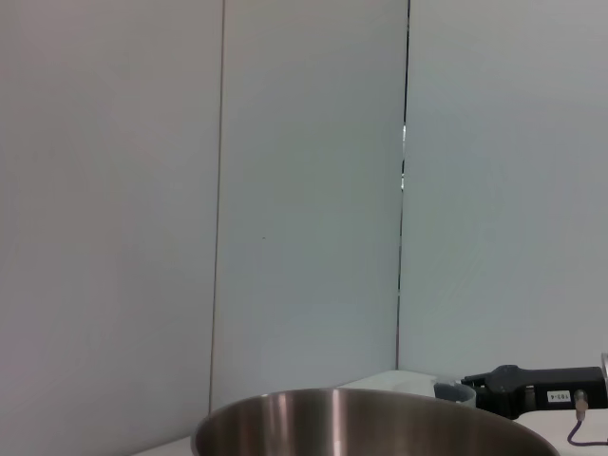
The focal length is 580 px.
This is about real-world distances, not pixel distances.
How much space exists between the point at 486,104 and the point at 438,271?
0.285 m

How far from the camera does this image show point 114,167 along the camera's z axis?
1.831 ft

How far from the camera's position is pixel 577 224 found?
2.789 ft

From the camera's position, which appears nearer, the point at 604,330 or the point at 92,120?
the point at 92,120

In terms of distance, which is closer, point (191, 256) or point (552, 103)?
point (191, 256)

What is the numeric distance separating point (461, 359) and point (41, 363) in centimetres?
67.0

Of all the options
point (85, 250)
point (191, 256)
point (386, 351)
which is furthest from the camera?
point (386, 351)

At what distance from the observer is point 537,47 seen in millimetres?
895

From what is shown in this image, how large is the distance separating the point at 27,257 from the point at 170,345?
0.605ft

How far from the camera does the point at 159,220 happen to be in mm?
601

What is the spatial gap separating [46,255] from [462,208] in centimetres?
67.2

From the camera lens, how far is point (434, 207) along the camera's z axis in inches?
39.16

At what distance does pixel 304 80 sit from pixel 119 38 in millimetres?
295

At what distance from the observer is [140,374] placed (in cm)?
59.0

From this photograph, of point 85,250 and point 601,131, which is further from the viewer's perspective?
point 601,131

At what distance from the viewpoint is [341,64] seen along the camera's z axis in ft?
2.817

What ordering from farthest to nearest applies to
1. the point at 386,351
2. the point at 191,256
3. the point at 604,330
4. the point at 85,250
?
the point at 386,351 > the point at 604,330 > the point at 191,256 > the point at 85,250

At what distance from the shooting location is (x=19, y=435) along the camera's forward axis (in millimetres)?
495

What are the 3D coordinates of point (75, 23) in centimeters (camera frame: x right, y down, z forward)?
(-19.8, -18.6, 52.3)

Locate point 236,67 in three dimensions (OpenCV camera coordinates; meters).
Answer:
(-0.073, -0.192, 0.686)

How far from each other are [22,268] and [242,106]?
319 mm

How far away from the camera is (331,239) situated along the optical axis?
2.788 feet

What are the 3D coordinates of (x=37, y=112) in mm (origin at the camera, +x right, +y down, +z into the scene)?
(-221, -101, 497)
